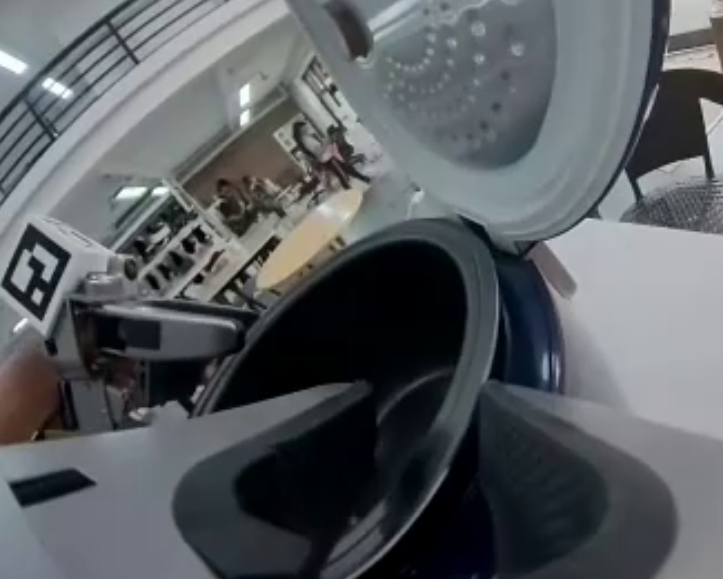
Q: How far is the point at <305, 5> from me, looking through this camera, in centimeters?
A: 19.3 cm, roughly.
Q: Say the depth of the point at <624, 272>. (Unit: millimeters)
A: The depth is 325 mm.
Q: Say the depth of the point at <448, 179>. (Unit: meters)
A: About 0.184 m from the camera.
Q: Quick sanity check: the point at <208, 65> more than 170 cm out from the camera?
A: Yes.
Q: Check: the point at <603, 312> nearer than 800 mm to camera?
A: Yes.
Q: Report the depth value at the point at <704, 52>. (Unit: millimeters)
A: Maybe 1286 mm.
